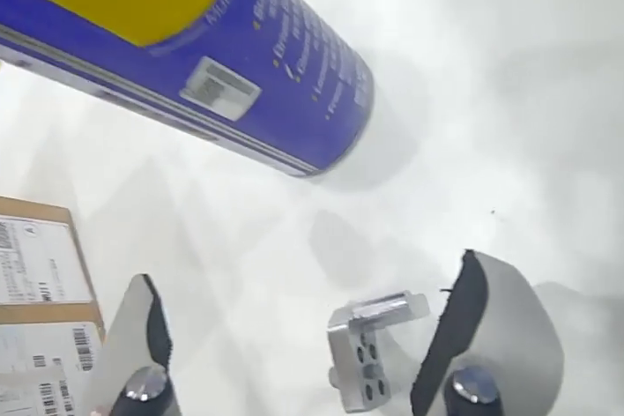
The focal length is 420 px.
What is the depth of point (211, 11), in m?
0.118
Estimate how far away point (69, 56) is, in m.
0.107
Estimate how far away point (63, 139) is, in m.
0.388
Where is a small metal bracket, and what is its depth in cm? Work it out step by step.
Position in the image: (363, 355)
Opposite edges: (342, 402), (387, 296)
Apparent span = sqrt((387 - 342)**2 + (402 - 296)**2) = 115 px
Real span ~ 4.5 cm
Depth = focal length * real span / apparent span = 420 * 4.5 / 115 = 16.4 cm
